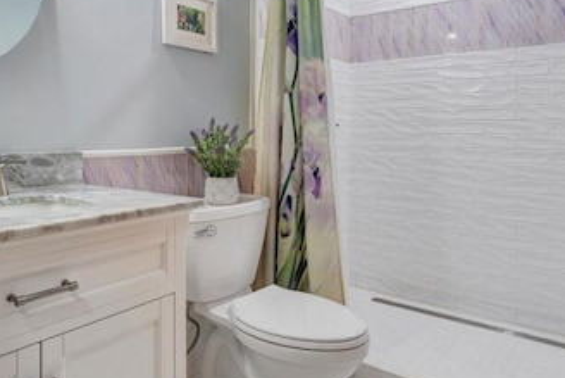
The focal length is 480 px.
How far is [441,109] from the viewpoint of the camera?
2.60m

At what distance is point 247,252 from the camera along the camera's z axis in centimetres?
179

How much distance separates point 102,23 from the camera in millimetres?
1513

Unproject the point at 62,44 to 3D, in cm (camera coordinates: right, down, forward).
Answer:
(-68, -45, 141)

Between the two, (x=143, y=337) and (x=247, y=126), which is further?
(x=247, y=126)

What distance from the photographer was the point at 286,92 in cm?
194

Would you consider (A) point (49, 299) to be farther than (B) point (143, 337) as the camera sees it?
No

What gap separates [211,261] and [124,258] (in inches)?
25.5

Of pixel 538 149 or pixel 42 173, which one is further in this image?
pixel 538 149

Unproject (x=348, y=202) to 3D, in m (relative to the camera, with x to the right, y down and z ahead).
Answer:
(0.39, 0.07, 2.92)

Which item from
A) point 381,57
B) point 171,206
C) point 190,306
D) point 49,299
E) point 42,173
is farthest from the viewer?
point 381,57

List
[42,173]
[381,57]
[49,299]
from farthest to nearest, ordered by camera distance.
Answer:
1. [381,57]
2. [42,173]
3. [49,299]

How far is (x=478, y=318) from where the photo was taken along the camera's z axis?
8.49 ft

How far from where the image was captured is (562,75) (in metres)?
2.28

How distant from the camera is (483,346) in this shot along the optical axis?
227 centimetres

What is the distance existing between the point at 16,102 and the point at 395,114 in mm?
2006

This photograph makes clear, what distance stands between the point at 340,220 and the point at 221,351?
1252 millimetres

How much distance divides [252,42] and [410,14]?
1.05 metres

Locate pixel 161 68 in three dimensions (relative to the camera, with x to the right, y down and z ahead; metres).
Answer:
(-0.45, -0.45, 1.72)

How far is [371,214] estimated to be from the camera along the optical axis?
290 cm

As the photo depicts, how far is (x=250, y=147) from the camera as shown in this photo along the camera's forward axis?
2114mm

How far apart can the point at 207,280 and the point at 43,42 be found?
92cm

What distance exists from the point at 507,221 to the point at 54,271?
2.21 metres
